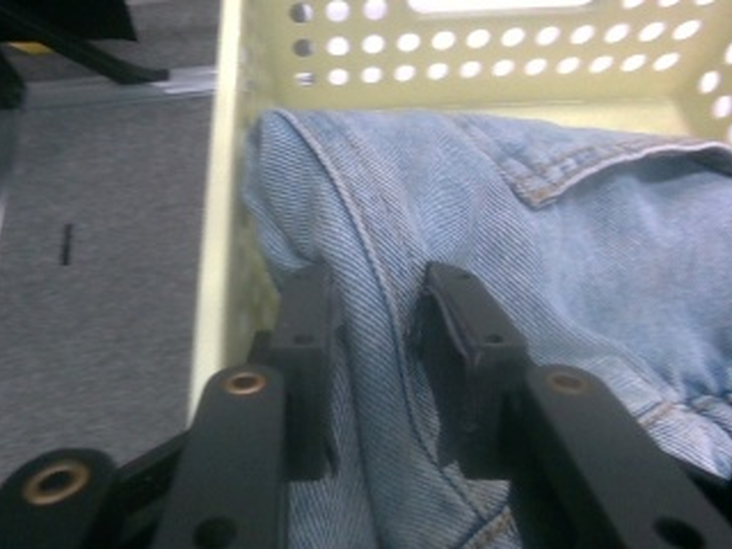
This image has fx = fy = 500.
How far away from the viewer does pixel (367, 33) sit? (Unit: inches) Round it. It's 8 inches away.
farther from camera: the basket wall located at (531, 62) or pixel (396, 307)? The basket wall located at (531, 62) is further.
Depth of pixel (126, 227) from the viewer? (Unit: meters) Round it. Maybe 0.97 meters.
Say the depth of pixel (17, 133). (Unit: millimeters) Roughly 1059 millimeters from the viewpoint.
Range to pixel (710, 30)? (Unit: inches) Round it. Close to 9 inches.
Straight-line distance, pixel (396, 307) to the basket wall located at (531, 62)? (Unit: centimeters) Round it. Roughly 18 centimeters.
